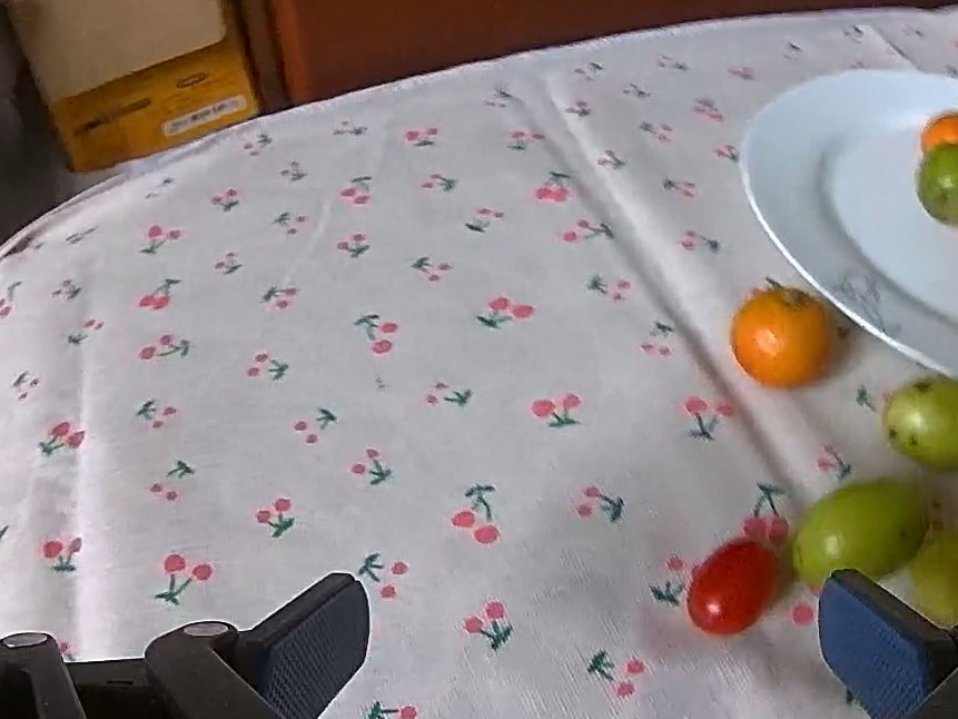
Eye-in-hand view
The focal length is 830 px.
Q: How broad is the small red tomato at pixel (734, 581), in centimeters? Use a full sentence.
A: The estimated width of the small red tomato at pixel (734, 581) is 2.0 cm.
Q: Work out which of the green fruit at pixel (870, 527) and the cherry-print cloth is closer to the camera. Use a full sentence.
A: Comparing the green fruit at pixel (870, 527) with the cherry-print cloth, the nearer to the camera is the green fruit.
